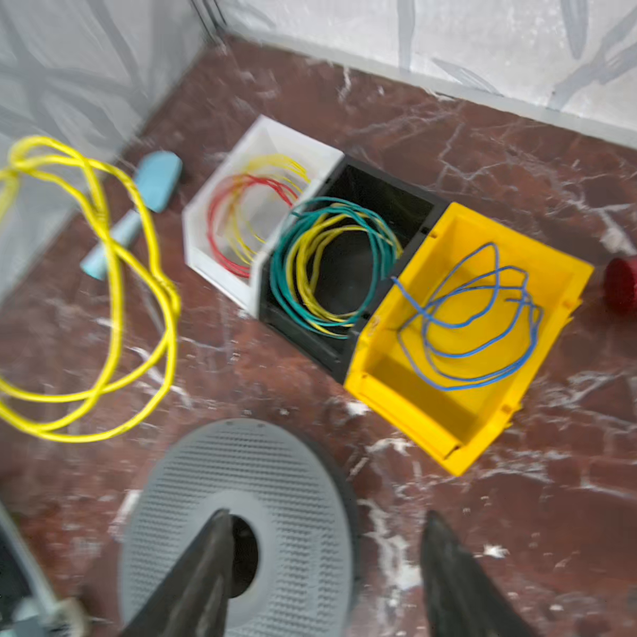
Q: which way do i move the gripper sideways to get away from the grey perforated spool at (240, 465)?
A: Right
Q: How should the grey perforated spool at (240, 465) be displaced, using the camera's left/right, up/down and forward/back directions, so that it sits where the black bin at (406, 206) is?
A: 15.1 cm right, then 21.8 cm up, then 4.4 cm forward
